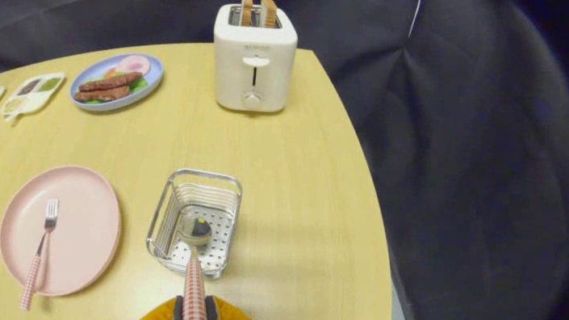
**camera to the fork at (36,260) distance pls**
18.5 centimeters

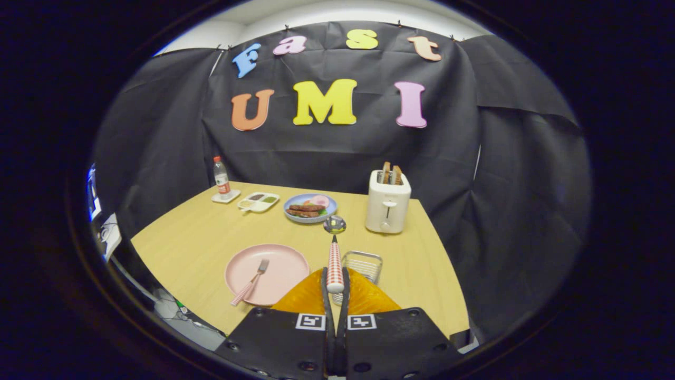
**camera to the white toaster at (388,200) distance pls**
47.2 centimeters

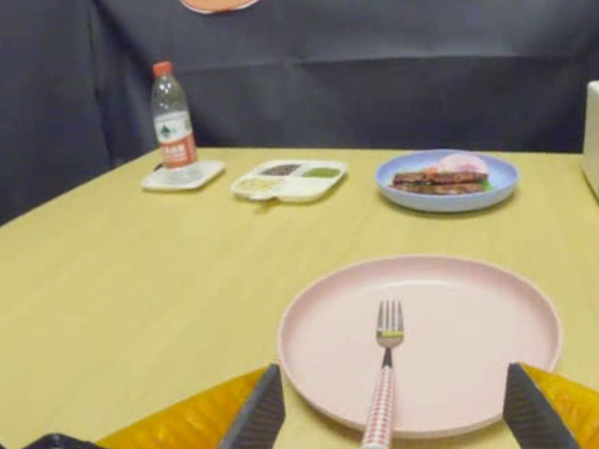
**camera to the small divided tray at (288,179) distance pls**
65.3 centimeters

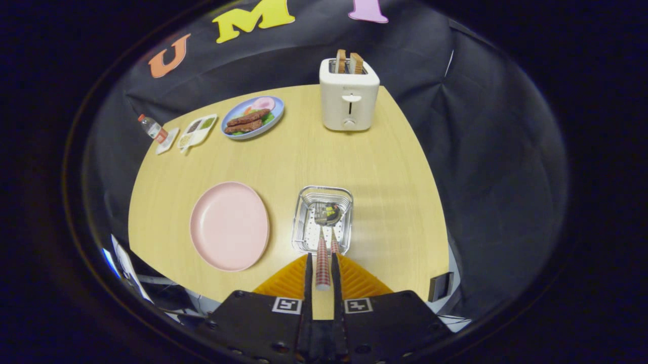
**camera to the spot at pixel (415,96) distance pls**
66.8 centimeters

